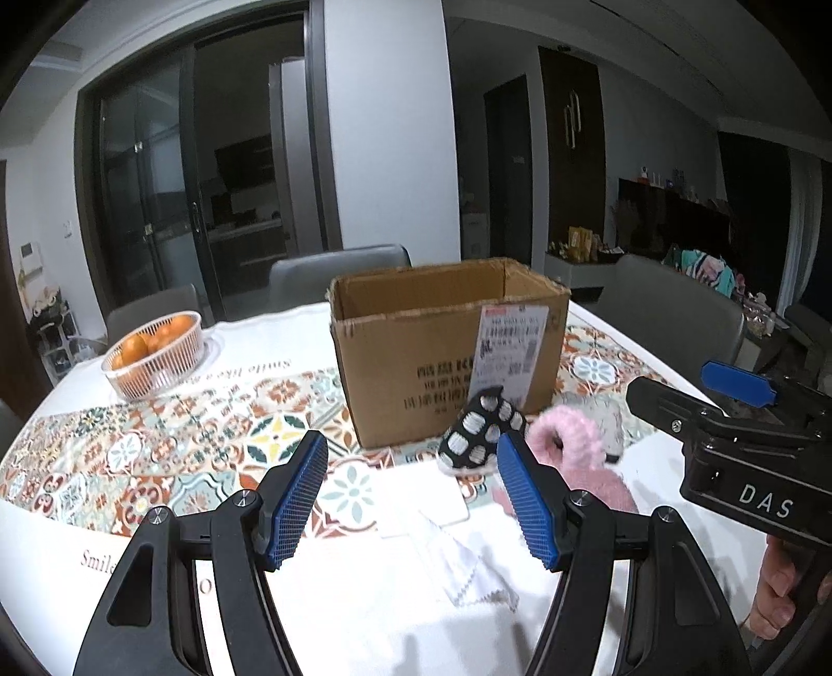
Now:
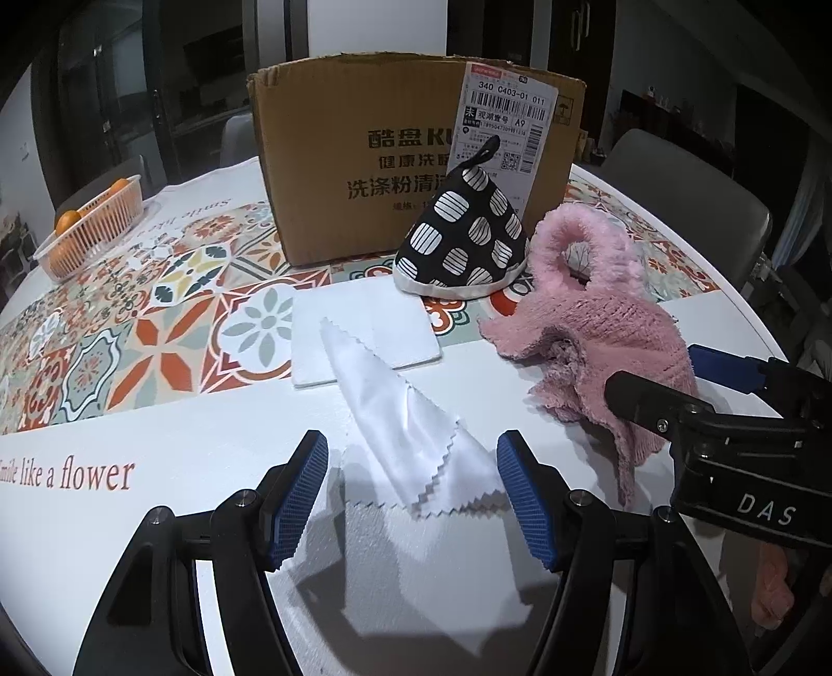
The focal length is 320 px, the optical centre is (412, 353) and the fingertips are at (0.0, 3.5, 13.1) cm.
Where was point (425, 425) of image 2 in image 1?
[461, 560]
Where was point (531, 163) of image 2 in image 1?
[530, 365]
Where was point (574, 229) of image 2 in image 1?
[552, 431]
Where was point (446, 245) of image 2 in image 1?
[471, 446]
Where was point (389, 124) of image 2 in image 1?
[431, 361]
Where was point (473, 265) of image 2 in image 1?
[489, 453]
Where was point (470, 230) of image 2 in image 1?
[486, 435]
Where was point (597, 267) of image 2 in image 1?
[566, 455]
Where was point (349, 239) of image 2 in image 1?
[403, 430]
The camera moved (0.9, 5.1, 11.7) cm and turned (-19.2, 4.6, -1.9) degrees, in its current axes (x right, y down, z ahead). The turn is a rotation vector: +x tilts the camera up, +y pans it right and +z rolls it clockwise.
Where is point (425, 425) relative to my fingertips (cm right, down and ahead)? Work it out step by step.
In image 1: (461, 560)
Lens distortion: too large to triangulate
Estimated depth ~ 13.4 cm
Right of the camera = (x - centre x) * depth / focal length = (425 - 412) * 13.4 / 320 = 0.5 cm
Down from the camera = (y - centre y) * depth / focal length = (425 - 353) * 13.4 / 320 = 3.0 cm
Offset = (right, down, depth) - fingertips = (0.5, 3.0, 13.4) - (0.0, 3.5, 13.1) = (0.5, -0.5, 0.3) cm
Between the fingers? yes
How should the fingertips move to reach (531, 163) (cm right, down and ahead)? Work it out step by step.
In image 1: (530, 365)
Lens distortion: too large to triangulate
Estimated depth ~ 19.5 cm
Right of the camera ~ 8.8 cm
Down from the camera ~ -14.1 cm
Offset = (right, down, depth) - fingertips = (8.8, -14.1, 19.5) - (0.0, 3.5, 13.1) = (8.8, -17.6, 6.4) cm
Between the fingers? no
